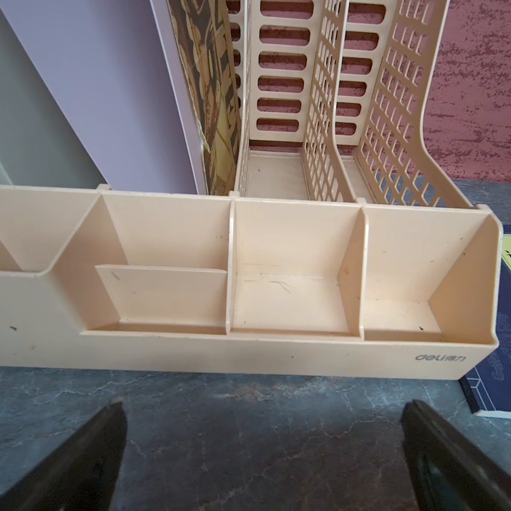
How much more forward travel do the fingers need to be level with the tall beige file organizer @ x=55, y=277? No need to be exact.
roughly 0.06 m
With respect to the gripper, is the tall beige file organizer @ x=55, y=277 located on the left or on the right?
left
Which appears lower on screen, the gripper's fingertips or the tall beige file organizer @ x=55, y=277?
the gripper's fingertips
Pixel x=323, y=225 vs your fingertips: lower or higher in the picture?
higher
